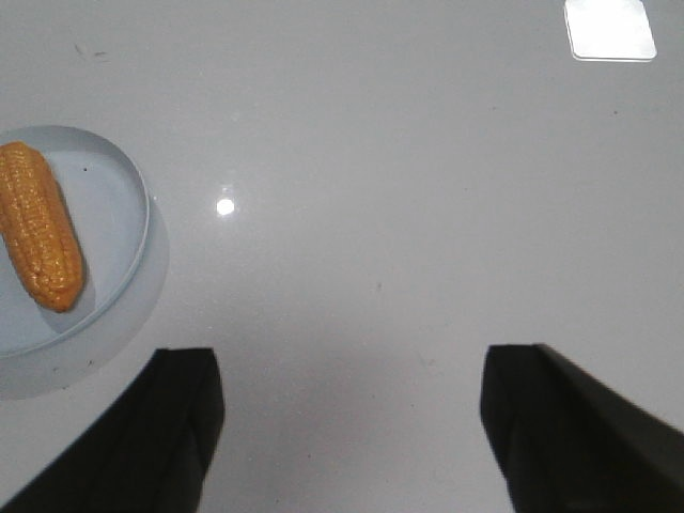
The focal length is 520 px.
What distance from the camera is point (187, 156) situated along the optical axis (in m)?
0.426

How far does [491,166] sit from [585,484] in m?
0.367

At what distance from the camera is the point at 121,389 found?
346mm

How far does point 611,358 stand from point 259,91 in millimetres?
340

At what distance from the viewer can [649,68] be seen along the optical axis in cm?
46.1

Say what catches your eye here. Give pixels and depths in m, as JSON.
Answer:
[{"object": "corn", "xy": [41, 226], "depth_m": 0.355}, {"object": "plate", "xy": [120, 199], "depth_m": 0.409}]

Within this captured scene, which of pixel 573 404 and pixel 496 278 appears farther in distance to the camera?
pixel 496 278

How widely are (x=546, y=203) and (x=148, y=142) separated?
12.60 inches

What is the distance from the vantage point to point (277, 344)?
357 mm

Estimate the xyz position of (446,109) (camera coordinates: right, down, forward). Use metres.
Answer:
(0.091, -0.113, 0.444)

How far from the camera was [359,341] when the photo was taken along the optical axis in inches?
14.07

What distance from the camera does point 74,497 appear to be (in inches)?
2.79

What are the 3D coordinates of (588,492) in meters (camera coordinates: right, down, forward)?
(0.035, 0.034, 0.074)

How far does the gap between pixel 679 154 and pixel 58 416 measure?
19.31 inches

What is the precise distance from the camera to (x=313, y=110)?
1.462 ft

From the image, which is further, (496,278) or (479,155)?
(479,155)

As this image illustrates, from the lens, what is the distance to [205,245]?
15.40 inches

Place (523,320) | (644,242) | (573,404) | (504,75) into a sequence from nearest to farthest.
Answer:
(573,404), (523,320), (644,242), (504,75)
